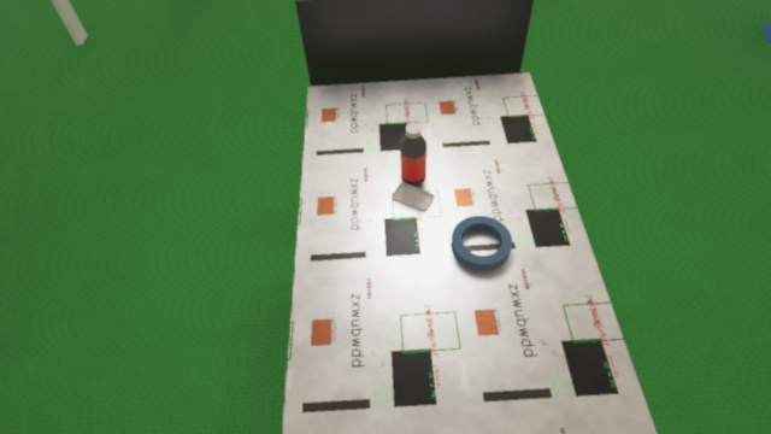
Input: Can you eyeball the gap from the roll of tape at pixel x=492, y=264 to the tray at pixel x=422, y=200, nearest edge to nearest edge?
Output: 3.0 inches
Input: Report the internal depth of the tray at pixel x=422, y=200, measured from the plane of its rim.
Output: 0.3 inches
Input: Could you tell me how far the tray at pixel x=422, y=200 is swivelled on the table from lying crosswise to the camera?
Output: 29°
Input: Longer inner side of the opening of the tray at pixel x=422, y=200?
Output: 3.1 inches
